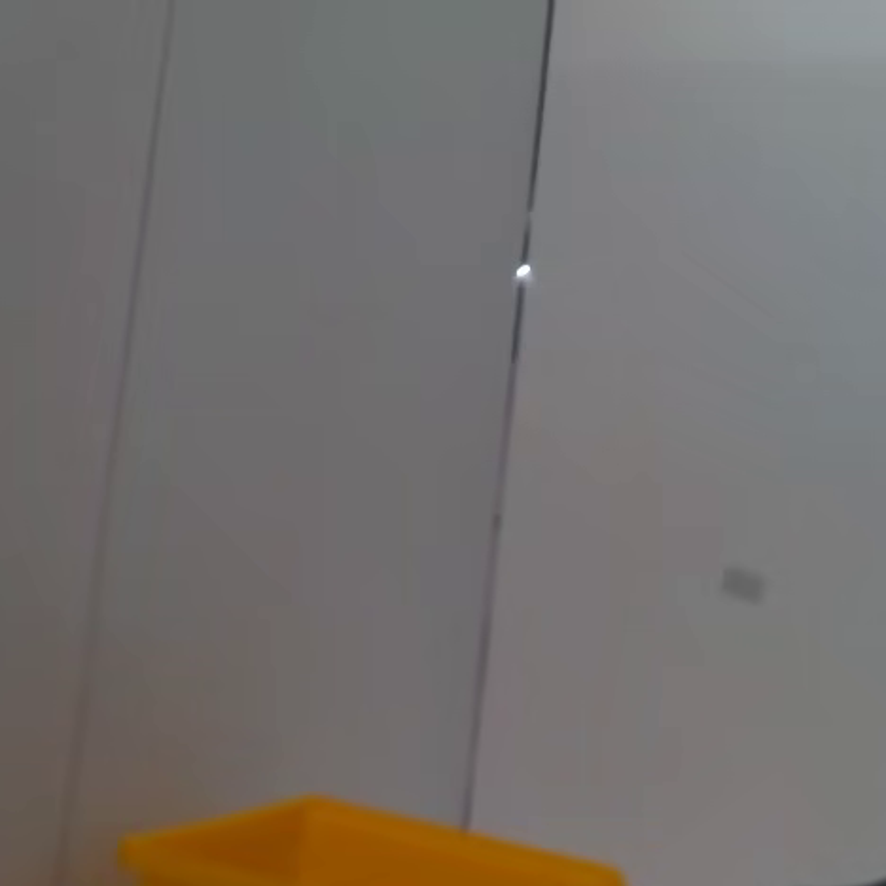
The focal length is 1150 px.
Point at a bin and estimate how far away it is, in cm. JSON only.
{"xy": [307, 852], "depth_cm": 60.6}
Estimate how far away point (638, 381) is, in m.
0.884
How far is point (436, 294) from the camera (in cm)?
80.7
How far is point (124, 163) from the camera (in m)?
0.540
